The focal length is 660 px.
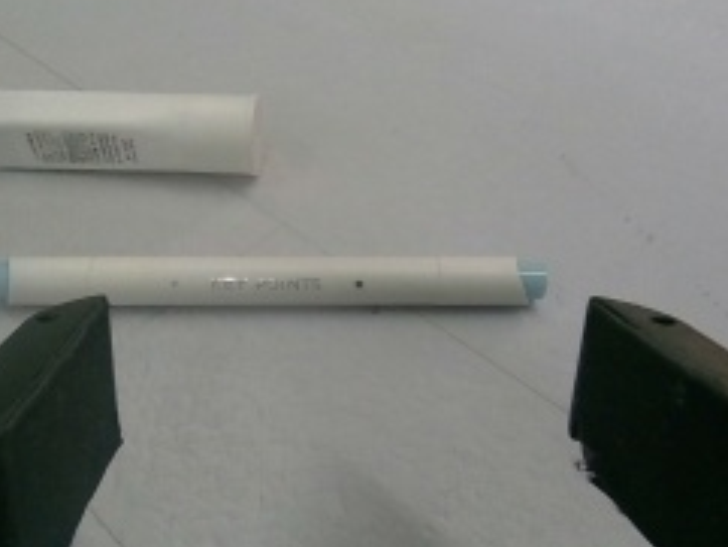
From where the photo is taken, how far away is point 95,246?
185 mm

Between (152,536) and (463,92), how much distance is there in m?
0.19

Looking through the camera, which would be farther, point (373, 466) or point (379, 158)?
point (379, 158)

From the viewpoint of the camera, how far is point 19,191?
0.650 feet

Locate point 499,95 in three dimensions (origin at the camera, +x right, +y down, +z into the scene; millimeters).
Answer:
(49, -65, 252)

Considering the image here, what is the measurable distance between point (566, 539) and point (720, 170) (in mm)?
147

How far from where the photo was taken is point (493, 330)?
0.18 meters

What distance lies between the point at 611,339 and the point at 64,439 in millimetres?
73

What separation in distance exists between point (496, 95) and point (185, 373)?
0.522ft

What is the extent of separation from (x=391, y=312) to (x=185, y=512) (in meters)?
0.07

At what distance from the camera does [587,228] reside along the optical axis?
20.7 centimetres

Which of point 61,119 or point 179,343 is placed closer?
point 179,343

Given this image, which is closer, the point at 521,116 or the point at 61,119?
the point at 61,119

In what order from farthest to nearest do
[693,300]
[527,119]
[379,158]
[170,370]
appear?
1. [527,119]
2. [379,158]
3. [693,300]
4. [170,370]

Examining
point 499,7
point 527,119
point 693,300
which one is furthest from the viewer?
point 499,7

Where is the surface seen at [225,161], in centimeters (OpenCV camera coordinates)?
(-4.3, -3.4, 20.0)

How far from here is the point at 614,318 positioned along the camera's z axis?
94 mm

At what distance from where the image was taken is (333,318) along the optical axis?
6.88 inches

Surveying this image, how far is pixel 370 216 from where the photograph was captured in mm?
203

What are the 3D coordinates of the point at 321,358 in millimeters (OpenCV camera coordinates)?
(-11, 22, 166)

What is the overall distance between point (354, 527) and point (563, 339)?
2.98 inches

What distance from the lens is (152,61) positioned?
0.26m

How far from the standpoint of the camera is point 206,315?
0.563 ft
